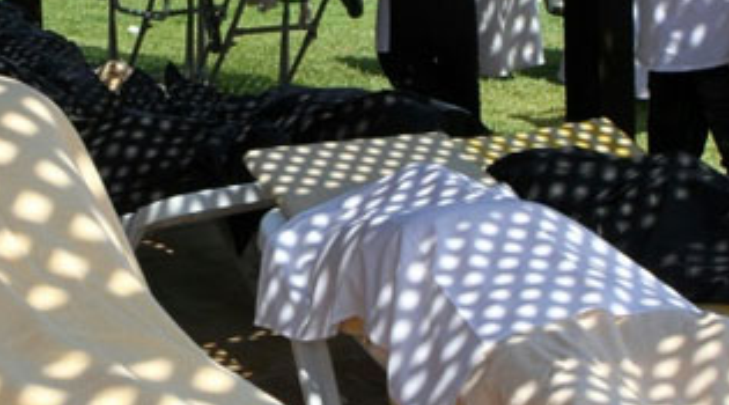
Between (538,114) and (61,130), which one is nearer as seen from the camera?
(61,130)

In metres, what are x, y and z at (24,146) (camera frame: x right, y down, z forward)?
(-0.51, -0.08, 2.52)

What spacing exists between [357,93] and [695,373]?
2297 millimetres

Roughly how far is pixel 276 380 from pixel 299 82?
6.04m

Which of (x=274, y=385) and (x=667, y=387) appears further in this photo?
(x=274, y=385)

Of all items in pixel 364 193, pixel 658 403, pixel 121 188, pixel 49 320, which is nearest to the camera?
pixel 49 320

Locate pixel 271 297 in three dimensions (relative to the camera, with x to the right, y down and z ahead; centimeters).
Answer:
(-19, 20, 358)

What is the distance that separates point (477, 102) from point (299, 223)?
8.24 ft

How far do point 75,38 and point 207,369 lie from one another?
34.5 feet

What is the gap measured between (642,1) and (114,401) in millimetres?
3581

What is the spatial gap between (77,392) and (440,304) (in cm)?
115

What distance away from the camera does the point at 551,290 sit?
3.13m

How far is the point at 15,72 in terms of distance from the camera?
5536 millimetres

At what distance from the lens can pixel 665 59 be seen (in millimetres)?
5129

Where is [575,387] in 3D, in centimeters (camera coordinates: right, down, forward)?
(34, 30, 277)

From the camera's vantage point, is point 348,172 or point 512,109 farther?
point 512,109

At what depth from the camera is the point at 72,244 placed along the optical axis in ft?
7.98

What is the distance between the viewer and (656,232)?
3.77m

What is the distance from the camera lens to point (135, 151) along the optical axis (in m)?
4.52

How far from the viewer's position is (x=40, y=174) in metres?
2.49

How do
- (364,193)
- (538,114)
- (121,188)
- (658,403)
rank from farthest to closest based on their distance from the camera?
(538,114) → (121,188) → (364,193) → (658,403)

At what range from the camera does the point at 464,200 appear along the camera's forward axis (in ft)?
11.7

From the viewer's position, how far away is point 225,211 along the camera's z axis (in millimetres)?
4290
